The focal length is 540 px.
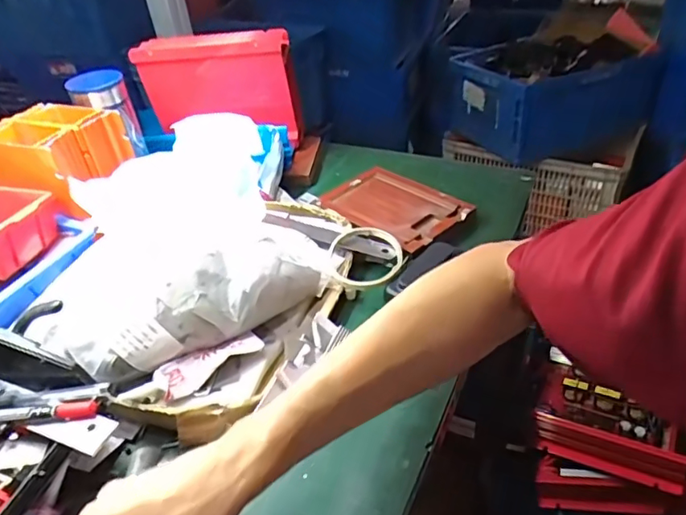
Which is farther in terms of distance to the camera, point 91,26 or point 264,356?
point 91,26

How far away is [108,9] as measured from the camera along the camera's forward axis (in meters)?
1.452

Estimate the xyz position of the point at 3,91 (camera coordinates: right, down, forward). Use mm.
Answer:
(-1362, -668, 2228)

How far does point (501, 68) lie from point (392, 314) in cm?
134.9

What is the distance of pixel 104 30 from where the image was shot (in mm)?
1513

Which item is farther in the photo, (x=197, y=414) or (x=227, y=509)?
(x=197, y=414)

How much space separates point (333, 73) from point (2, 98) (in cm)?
149.4

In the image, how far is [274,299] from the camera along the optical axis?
516mm

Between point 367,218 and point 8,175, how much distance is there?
391mm

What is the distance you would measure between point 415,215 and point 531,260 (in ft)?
1.038

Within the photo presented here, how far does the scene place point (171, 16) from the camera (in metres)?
0.772

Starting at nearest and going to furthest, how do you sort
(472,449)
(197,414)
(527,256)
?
(527,256) < (197,414) < (472,449)

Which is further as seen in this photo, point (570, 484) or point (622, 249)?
point (570, 484)

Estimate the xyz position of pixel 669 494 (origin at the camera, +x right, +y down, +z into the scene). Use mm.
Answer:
(437, 316, 704)

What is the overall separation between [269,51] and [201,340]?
387 millimetres

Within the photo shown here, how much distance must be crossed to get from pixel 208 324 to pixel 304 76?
132.4 centimetres

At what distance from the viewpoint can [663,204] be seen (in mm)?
265

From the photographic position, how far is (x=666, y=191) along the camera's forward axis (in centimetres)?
26.5

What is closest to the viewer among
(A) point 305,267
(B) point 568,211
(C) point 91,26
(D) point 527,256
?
(D) point 527,256

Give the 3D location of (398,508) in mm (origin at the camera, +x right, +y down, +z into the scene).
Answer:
(40, 182, 389)

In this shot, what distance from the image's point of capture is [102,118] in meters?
0.587

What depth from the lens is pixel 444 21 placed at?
193.8 cm

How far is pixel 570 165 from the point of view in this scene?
1.563 meters
